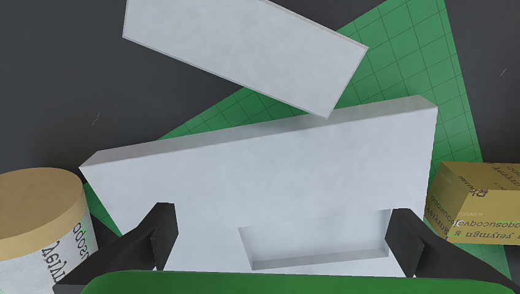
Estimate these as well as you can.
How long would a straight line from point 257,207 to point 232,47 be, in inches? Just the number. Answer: 4.0
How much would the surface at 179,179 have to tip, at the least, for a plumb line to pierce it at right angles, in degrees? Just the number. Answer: 0
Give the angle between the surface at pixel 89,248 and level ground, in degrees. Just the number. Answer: 82
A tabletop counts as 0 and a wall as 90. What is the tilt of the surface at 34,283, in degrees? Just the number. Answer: 34
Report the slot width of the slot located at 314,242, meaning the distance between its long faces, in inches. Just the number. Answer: 1.8
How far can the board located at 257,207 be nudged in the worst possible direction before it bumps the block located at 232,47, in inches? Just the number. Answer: 0.5
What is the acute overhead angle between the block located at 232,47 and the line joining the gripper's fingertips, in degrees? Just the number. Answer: 21
